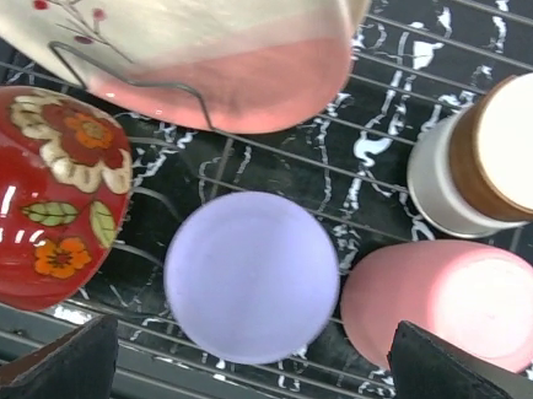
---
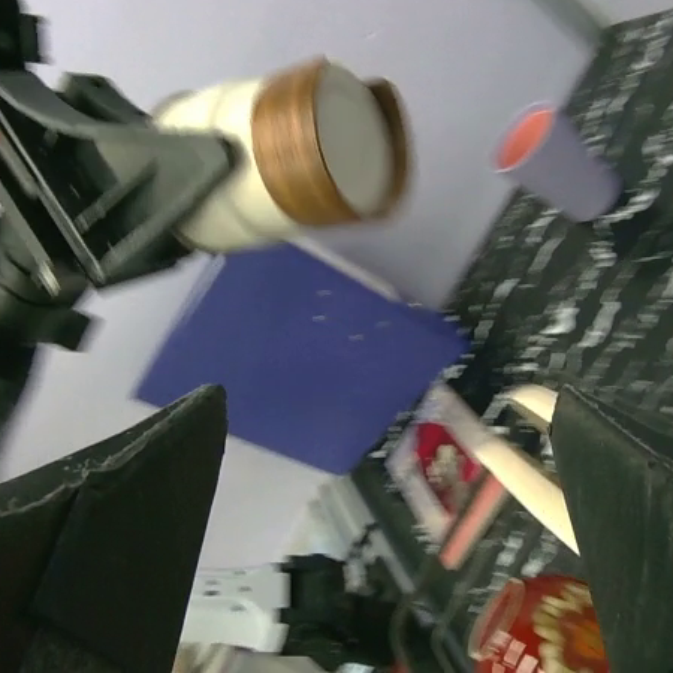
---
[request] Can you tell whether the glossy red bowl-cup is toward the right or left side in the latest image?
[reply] right
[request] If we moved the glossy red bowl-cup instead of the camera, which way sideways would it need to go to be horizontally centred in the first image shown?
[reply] right
